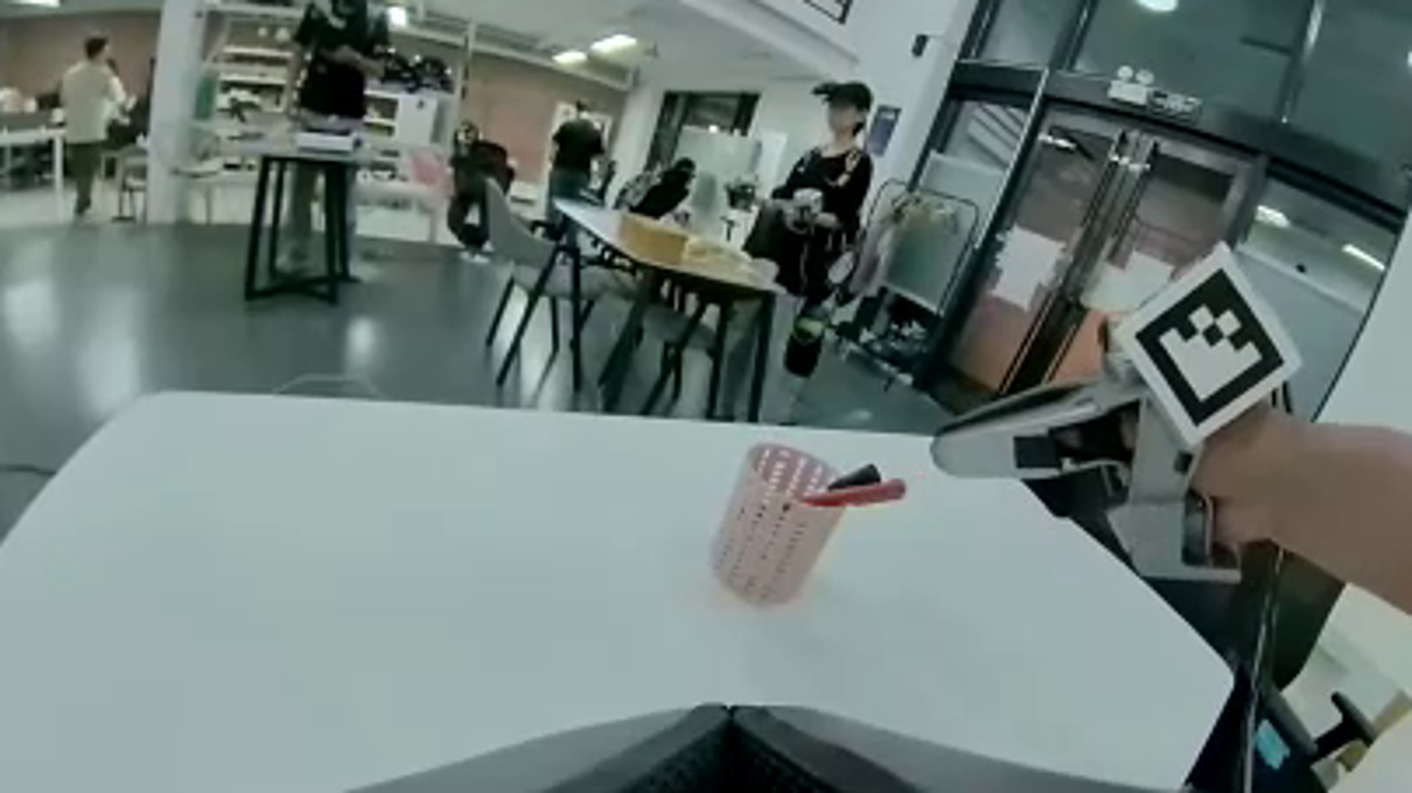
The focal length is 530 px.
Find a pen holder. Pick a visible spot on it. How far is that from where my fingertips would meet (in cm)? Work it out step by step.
Where the fingertips would meet: pixel (757, 691), depth ≈ 11.0 cm
Pen holder: pixel (770, 539), depth ≈ 38.1 cm
Forward = object depth - fingertip depth = 38.1 - 11.0 = 27.1 cm
Right of the fingertips ≈ 2.8 cm
Down from the fingertips ≈ 1.3 cm
Total distance = √(forward² + right² + down²) = √(27.1² + 2.8² + 1.3²) = 27.3 cm
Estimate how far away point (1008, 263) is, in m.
3.580
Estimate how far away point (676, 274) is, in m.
1.623
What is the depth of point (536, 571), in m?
0.360
